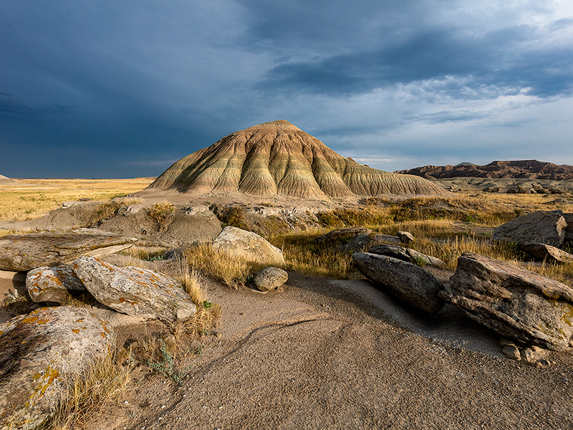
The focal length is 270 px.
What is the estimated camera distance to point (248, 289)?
5.96m

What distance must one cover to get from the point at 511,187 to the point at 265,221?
219 feet

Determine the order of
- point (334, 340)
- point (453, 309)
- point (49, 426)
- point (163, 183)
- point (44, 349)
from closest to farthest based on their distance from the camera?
point (49, 426)
point (44, 349)
point (334, 340)
point (453, 309)
point (163, 183)

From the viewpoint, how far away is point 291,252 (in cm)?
1176

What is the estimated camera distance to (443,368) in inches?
130

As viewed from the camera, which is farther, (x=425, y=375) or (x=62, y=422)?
(x=425, y=375)

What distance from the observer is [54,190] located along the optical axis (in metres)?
68.6

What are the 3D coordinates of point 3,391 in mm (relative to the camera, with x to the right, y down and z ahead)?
(-2405, 1505, 2357)

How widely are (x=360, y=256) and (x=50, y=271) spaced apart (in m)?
6.11

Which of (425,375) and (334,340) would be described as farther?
(334,340)

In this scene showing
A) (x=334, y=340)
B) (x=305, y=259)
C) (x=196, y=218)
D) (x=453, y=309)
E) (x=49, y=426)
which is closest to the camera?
(x=49, y=426)

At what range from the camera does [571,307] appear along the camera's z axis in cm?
363

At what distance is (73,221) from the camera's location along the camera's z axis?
20273 millimetres

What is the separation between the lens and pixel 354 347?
3.81 m

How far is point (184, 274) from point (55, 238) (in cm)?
369

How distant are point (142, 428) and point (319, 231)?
1607 cm

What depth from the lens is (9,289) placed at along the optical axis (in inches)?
202

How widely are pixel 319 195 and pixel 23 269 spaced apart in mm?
39491

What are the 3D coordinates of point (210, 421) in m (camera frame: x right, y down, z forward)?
(-0.72, 1.97, 2.58)

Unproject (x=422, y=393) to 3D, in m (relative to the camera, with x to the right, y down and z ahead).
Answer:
(1.49, 1.94, 2.90)

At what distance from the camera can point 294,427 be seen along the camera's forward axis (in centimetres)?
251

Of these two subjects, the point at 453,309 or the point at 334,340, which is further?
the point at 453,309

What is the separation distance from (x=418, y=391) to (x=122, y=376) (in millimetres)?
3231
